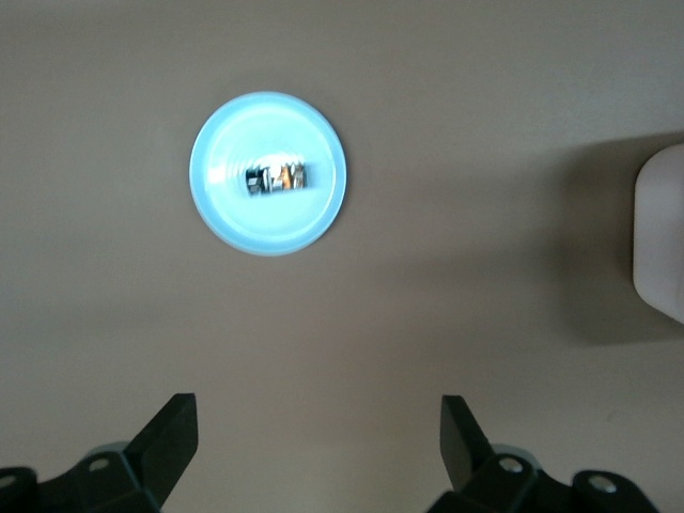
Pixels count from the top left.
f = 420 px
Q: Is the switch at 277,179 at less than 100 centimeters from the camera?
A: Yes
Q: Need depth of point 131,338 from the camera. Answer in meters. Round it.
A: 0.55 meters
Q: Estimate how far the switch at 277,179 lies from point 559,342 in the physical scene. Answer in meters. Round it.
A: 0.41 meters
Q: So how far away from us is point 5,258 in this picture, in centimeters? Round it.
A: 54 centimeters
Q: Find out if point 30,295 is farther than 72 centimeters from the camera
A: No
